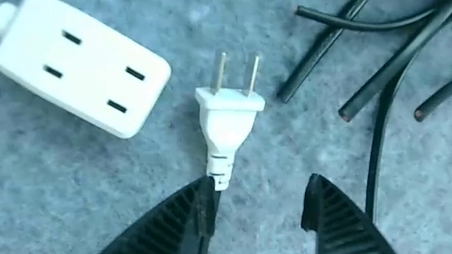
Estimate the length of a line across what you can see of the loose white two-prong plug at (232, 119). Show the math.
Real size: about 2.0 cm
Edges: (200, 124), (255, 117)
Apparent size = sqrt((255 - 200)^2 + (124 - 117)^2) = 55 px
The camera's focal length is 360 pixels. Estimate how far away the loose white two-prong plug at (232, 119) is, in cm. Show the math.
Depth = focal length * real size / apparent size = 360 * 2.0 / 55 = 13.1 cm
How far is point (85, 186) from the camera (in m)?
0.140
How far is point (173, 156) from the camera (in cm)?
14.0
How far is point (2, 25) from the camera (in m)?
0.114
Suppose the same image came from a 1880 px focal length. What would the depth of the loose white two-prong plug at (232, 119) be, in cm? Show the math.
Depth = focal length * real size / apparent size = 1880 * 2.0 / 55 = 68.4 cm
